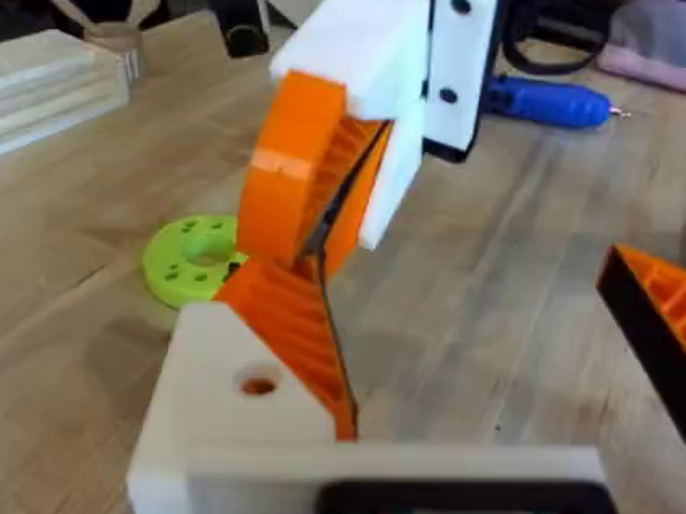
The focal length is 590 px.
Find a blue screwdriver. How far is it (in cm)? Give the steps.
Pixel: (550, 102)
Opposite edges: (556, 124), (562, 83)
Apparent span = √((562 − 556)² + (124 − 83)²) = 41 px
Physical span ≈ 4.5 cm
Distance = focal length × physical span / apparent span = 590 × 4.5 / 41 = 64.8 cm
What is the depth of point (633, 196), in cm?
55.5
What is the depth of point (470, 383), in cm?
36.6
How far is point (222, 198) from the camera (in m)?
0.505
